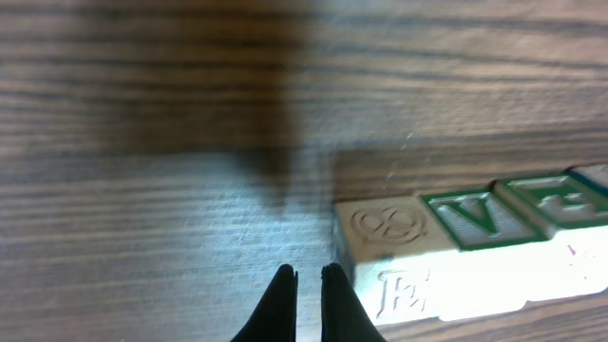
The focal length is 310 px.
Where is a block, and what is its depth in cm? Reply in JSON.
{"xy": [558, 203], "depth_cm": 9.8}
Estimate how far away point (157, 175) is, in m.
0.095
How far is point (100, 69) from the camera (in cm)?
7.9
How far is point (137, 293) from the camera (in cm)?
11.8
